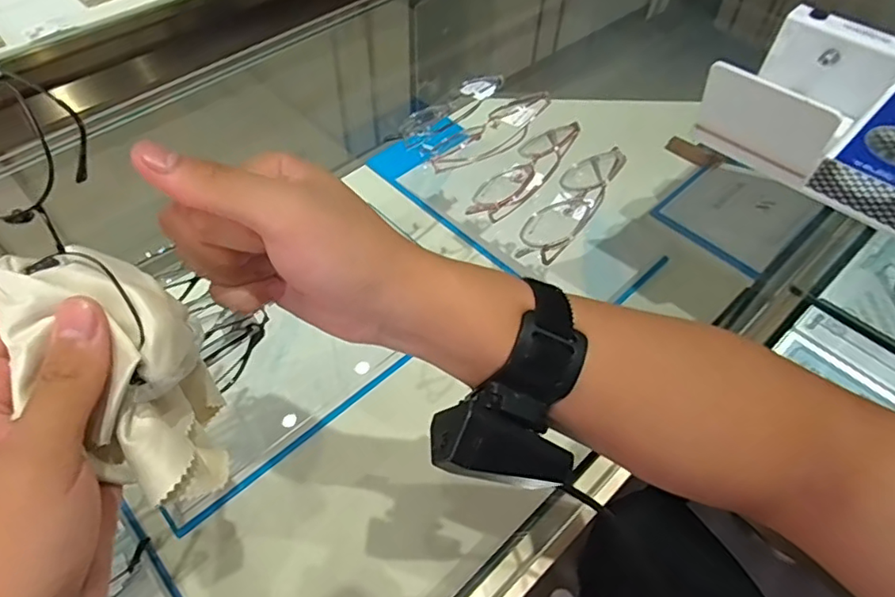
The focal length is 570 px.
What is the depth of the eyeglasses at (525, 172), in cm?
48.7
